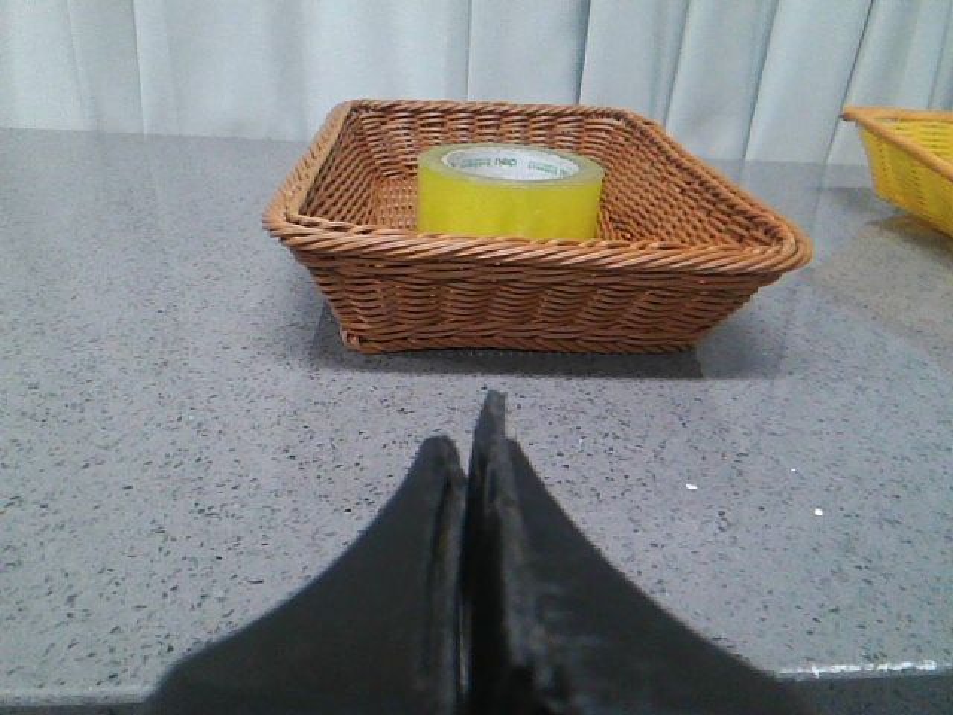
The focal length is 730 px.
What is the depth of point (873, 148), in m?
0.607
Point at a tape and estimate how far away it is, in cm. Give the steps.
Position in the image: (478, 189)
Opposite edges: (419, 185), (599, 194)
Span in the image = √((599 − 419)² + (194 − 185)²) = 180 px
Real span ≈ 10.3 cm
Depth = focal length × real span ÷ span in the image = 730 × 10.3 ÷ 180 = 41.8 cm
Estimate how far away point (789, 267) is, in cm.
30.6
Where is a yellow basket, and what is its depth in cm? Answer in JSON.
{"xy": [909, 142], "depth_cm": 54.4}
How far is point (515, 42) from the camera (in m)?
0.720
